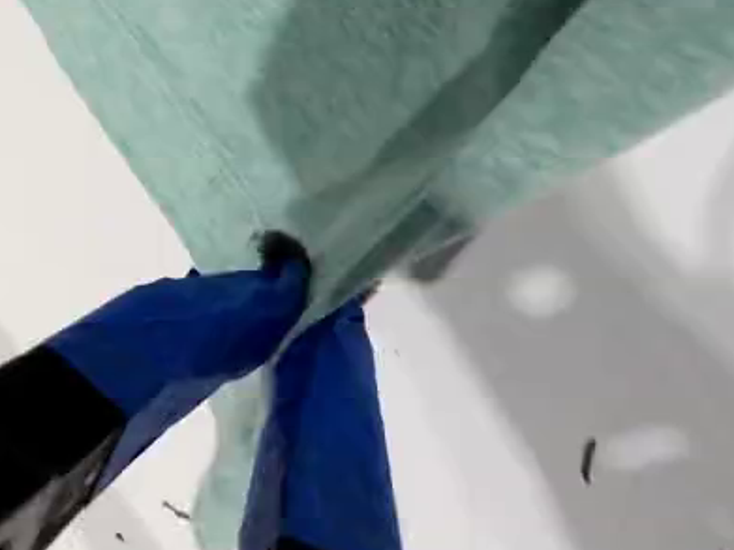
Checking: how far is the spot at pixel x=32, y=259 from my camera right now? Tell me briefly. That's 265 millimetres.
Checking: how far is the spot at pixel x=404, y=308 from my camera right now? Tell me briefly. That's 215 millimetres.
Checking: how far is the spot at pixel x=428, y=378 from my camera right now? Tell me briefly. That's 220 millimetres.
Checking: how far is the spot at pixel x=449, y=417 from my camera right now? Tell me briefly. That's 222 millimetres.
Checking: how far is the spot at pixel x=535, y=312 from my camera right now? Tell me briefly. That's 202 millimetres.
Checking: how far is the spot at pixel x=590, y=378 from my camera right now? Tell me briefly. That's 203 millimetres.
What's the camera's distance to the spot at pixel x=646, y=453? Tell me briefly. 204 millimetres from the camera.
